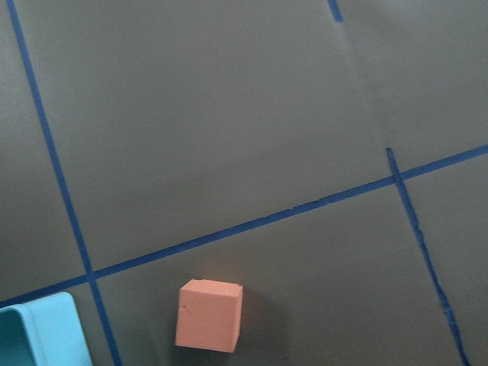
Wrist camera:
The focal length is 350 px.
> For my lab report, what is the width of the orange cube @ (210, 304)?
Maybe 6.7 centimeters.
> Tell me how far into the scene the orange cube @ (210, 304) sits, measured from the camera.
Roughly 37.5 centimeters.
